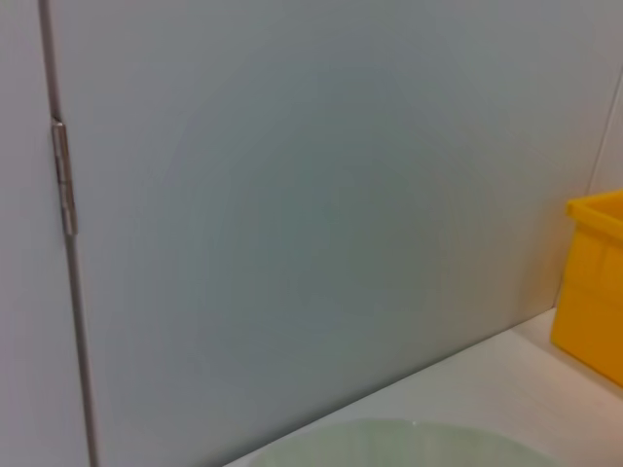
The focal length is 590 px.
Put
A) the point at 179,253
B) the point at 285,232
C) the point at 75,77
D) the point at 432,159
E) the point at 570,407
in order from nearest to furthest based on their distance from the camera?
1. the point at 75,77
2. the point at 179,253
3. the point at 285,232
4. the point at 432,159
5. the point at 570,407

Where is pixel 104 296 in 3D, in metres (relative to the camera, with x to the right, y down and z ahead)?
(-0.088, 0.027, 0.262)

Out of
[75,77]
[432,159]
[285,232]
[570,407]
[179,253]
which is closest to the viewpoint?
[75,77]

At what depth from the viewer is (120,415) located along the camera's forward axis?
11.50 inches

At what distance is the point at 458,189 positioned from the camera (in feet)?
1.246

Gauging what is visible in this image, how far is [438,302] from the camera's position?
1.364 feet

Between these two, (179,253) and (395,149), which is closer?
(179,253)

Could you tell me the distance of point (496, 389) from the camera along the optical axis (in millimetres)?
418

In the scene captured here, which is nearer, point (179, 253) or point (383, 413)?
point (179, 253)

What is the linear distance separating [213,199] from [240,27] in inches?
3.02

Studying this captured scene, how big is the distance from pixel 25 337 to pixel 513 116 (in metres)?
0.308

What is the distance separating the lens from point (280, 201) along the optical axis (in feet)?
0.981

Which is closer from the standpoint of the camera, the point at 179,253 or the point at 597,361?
the point at 179,253

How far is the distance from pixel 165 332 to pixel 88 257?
58 mm

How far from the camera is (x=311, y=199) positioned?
12.21 inches

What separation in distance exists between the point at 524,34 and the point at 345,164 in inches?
5.70

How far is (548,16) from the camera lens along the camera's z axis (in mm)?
365

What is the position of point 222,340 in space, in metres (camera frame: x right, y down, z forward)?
(-0.043, 0.055, 0.312)

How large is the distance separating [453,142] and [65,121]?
22.4cm

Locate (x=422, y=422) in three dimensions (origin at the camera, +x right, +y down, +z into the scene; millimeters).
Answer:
(60, 96, 304)

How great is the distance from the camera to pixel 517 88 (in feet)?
1.228

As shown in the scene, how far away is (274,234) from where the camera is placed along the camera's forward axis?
1.000ft

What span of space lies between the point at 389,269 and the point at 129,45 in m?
0.209
